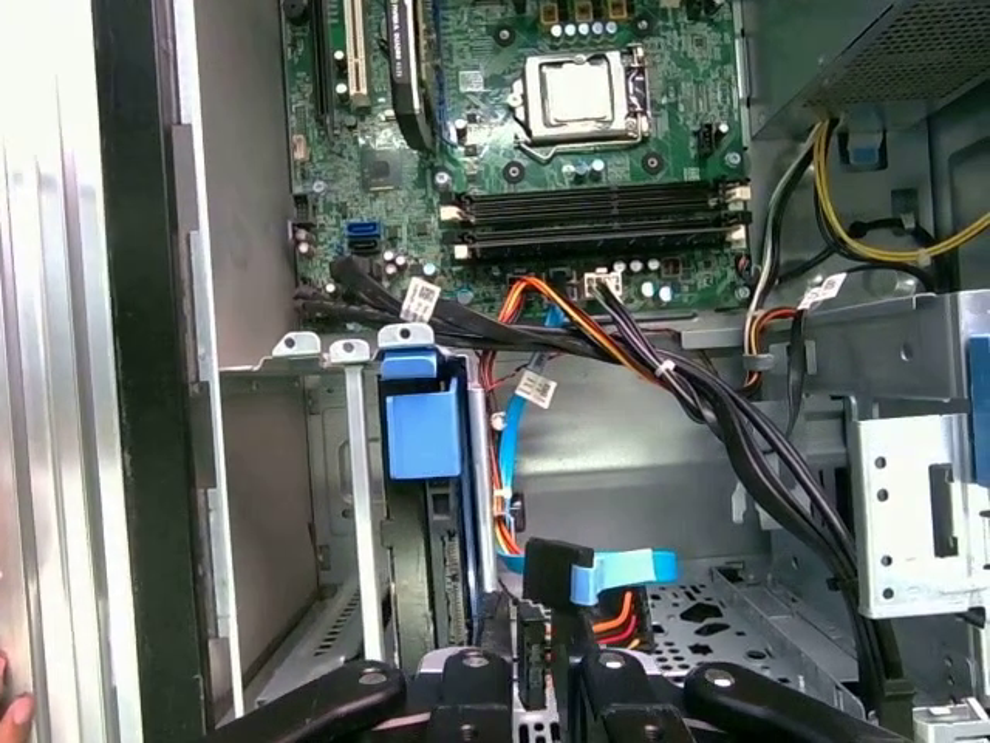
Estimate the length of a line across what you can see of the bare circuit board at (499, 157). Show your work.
True span ≈ 24.3 cm
Opposite edges: (291, 157), (744, 157)
Span in pixels = 744 - 291 = 453 px
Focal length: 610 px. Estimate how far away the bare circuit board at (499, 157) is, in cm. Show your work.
Depth = focal length * true span / span in pixels = 610 * 24.3 / 453 = 32.7 cm
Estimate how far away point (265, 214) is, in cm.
28.6
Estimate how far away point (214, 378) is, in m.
0.179
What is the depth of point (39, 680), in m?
0.351
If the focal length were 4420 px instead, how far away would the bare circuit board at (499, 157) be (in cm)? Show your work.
Depth = focal length * true span / span in pixels = 4420 * 24.3 / 453 = 237.1 cm
